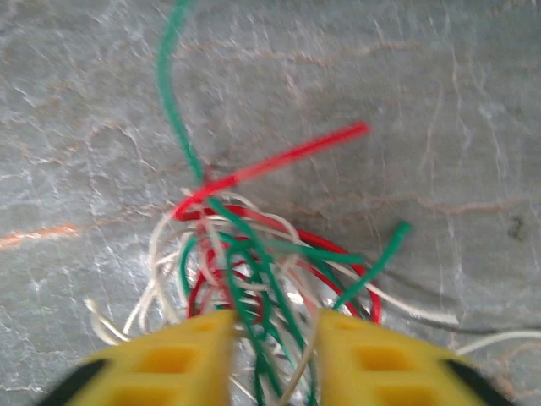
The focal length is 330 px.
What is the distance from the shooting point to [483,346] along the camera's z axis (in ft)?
0.397

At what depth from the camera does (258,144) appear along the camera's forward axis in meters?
0.124

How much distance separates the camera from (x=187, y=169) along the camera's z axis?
132 millimetres

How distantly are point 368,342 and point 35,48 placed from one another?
0.540ft

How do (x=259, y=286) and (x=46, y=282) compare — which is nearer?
(x=259, y=286)

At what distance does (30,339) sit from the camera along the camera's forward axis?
17.0cm

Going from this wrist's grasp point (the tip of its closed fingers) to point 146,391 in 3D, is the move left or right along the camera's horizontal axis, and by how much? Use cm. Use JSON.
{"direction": "left", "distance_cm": 2.3}

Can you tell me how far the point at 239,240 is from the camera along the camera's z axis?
0.411ft

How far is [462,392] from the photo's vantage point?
0.054m

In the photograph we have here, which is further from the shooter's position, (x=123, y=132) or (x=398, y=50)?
(x=123, y=132)

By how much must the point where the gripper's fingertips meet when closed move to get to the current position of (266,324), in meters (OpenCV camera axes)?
(-0.003, 0.011, 0.028)

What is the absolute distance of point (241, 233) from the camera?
12.8cm

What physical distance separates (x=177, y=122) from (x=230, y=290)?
0.223 ft

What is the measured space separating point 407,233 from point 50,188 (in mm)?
153

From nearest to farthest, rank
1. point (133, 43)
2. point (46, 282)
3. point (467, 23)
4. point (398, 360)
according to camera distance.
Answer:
point (398, 360), point (467, 23), point (133, 43), point (46, 282)

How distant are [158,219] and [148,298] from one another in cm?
3.8

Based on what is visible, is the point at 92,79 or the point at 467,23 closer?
the point at 467,23

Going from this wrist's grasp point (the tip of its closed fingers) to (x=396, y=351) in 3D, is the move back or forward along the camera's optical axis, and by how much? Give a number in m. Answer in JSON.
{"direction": "back", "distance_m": 0.024}

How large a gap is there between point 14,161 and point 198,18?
0.107 metres

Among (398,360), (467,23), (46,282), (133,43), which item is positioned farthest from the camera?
(46,282)

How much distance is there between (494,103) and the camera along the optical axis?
0.345 feet

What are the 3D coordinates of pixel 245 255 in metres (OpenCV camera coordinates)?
(-0.010, 0.020, 0.122)

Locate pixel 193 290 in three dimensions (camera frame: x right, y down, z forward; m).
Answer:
(-0.032, 0.036, 0.131)

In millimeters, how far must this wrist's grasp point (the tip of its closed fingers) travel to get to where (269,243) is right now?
37

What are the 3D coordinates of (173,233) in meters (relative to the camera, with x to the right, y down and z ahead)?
(-0.042, 0.014, 0.139)

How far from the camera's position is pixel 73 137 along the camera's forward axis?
140 millimetres

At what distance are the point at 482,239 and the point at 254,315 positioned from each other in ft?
0.282
